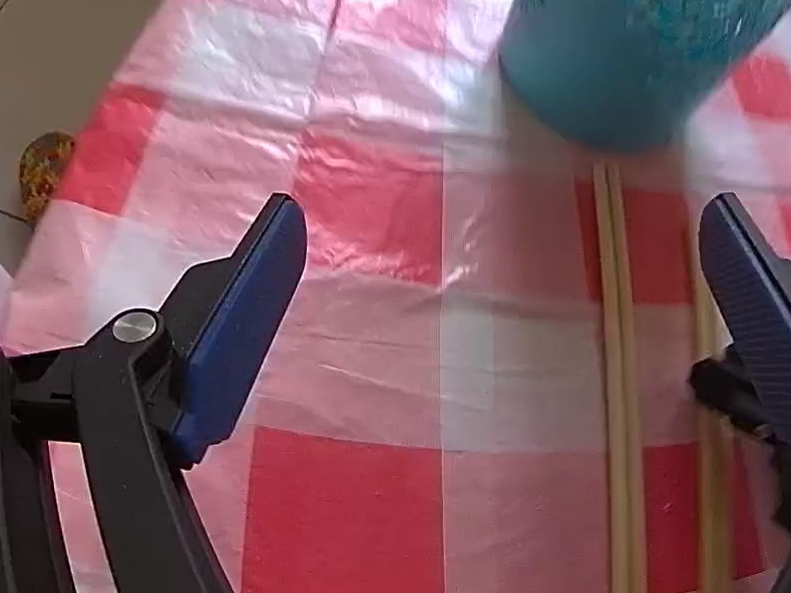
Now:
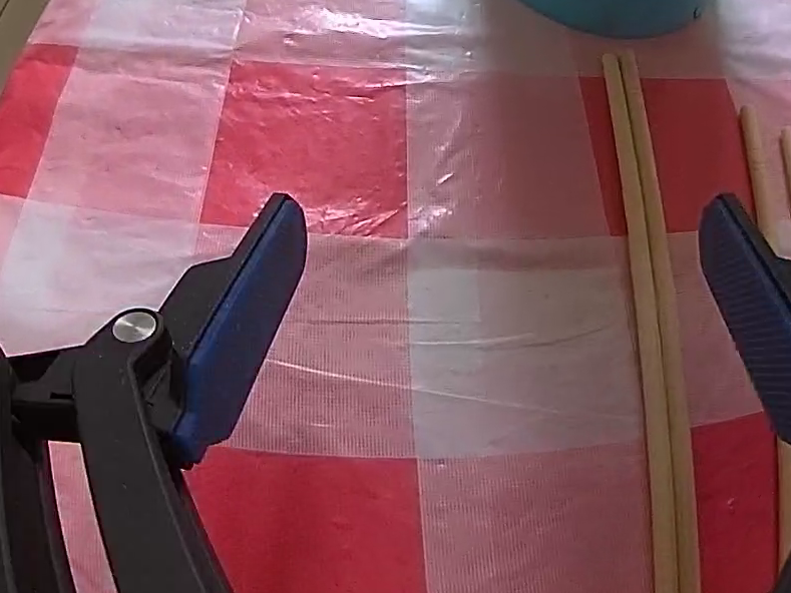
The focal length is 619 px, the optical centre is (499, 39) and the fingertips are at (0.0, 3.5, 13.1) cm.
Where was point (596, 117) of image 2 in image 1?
[585, 212]
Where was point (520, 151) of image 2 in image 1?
[527, 231]
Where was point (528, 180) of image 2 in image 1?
[532, 254]
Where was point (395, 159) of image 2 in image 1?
[433, 226]
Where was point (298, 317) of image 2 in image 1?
[354, 336]
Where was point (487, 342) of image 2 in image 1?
[498, 369]
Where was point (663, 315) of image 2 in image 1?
[626, 365]
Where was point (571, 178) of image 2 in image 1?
[564, 256]
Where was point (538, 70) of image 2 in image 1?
[545, 170]
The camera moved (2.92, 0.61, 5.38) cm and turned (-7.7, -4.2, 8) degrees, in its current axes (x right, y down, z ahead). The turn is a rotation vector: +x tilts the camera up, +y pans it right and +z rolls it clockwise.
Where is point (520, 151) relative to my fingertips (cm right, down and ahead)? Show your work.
Match in image 1: (527, 231)
Lens distortion: small
Without the rotation = (527, 231) rotated by (7.7, 4.2, -8) degrees = (591, 136)
Disparity in x = 591 - 520 = 71 px
Pixels from centre = 591 - 499 = 92 px
Depth = (focal length × move right - pixels from centre × move ahead) / disparity = (619 × 2.92 - 92 × 5.38) / 71 = (1807.48 - 494.96) / 71 = 1312.52 / 71 = 18.5 cm
Right of the camera = (x - centre x) × depth / focal length = (520 - 499) × 18.5 / 619 = 0.6 cm
Down from the camera = (y - centre y) × depth / focal length = (151 - 39) × 18.5 / 619 = 3.3 cm
Offset = (right, down, depth) - fingertips = (0.6, 3.3, 18.5) - (0.0, 3.5, 13.1) = (0.6, -0.2, 5.4) cm
Would the fingertips close on that exact spot? no
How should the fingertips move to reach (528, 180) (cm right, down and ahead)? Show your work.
Match in image 1: (532, 254)
Lens distortion: small
Without the rotation = (532, 254) rotated by (7.7, 4.2, -8) degrees = (599, 156)
Disparity in x = 599 - 528 = 71 px
Pixels from centre = 599 - 499 = 100 px
Depth = (focal length × move right - pixels from centre × move ahead) / disparity = (619 × 2.92 - 100 × 5.38) / 71 = (1807.48 - 538) / 71 = 1269.48 / 71 = 17.9 cm
Right of the camera = (x - centre x) × depth / focal length = (528 - 499) × 17.9 / 619 = 0.8 cm
Down from the camera = (y - centre y) × depth / focal length = (180 - 39) × 17.9 / 619 = 4.1 cm
Offset = (right, down, depth) - fingertips = (0.8, 4.1, 17.9) - (0.0, 3.5, 13.1) = (0.8, 0.6, 4.8) cm
Would the fingertips close on that exact spot? no
